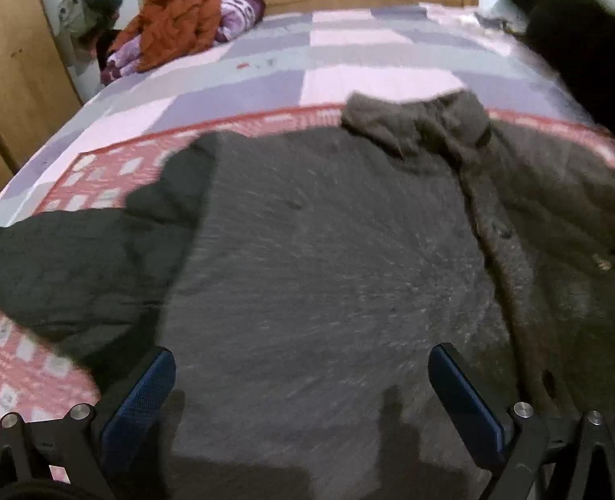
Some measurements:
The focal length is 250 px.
### Work out how far the grey coat at column 323, row 246 is from the camera's viewpoint. Roughly is fine.
0.17 m

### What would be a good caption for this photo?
A robot gripper hovers over a dark garment laid out on patterned fabric.

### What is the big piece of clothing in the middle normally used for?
It is normally worn on the upper body for cover and warmth.

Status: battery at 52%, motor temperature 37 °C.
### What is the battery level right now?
The battery is at 52%.

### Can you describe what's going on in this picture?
A dark grey garment with a collar and buttons is spread out on a red and white patterned cloth, which lies over a checked cover in purple, pink and grey. Some rust-orange and purple fabric is bunched up at the far edge. Two gripper fingers with blue inner pads reach in from the bottom of the view.

### what is distance of the point at column 333, row 406 to the camera
Roughly is fine.
0.11 m

### How far back from the lens is the point at column 252, row 407? Roughly is fine.
0.11 m

